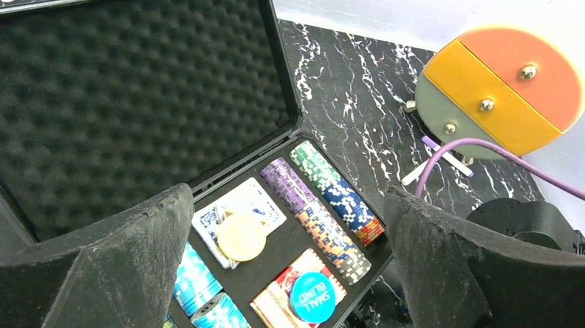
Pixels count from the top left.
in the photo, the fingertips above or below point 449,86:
below
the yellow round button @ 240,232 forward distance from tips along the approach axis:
0.066 m
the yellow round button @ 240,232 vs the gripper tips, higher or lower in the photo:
lower
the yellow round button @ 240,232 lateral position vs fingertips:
0.051 m to the left
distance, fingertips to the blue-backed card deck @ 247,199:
0.227 m
